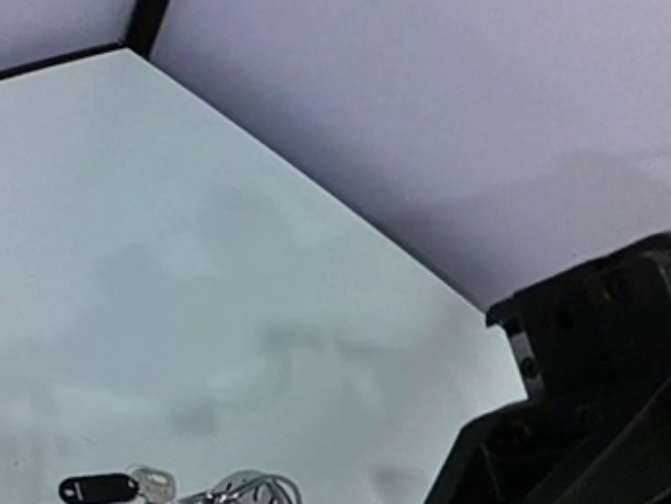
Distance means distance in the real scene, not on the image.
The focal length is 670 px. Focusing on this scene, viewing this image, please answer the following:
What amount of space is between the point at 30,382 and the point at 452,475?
33.5 cm

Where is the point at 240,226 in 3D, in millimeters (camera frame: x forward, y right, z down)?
(611, -87, -23)

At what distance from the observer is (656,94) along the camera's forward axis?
0.577 metres

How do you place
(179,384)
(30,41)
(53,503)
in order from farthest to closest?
(30,41) → (179,384) → (53,503)

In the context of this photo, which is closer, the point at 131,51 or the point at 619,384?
the point at 619,384

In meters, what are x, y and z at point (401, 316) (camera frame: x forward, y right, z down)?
(0.619, 0.062, 0.059)

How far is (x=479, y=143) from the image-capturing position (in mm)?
679

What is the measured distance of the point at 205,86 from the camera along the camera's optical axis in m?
0.806

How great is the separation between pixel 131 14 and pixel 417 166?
40.6 centimetres

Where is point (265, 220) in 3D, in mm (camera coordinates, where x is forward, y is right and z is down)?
(635, -67, -30)

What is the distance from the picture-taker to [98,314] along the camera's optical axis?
0.461 meters

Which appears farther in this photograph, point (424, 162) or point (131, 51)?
point (131, 51)

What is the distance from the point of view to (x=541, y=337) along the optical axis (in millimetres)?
165

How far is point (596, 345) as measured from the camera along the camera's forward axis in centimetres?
15.0

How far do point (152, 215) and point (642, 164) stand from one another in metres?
0.465

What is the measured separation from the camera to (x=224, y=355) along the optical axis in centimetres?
48.8

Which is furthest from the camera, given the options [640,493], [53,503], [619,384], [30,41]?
[30,41]

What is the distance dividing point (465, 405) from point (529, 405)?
1.418 ft

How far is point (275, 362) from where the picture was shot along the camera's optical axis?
50.6cm

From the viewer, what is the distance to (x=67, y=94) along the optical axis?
0.647 meters

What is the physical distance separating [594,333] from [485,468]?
41mm

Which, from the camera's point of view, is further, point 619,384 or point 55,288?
point 55,288
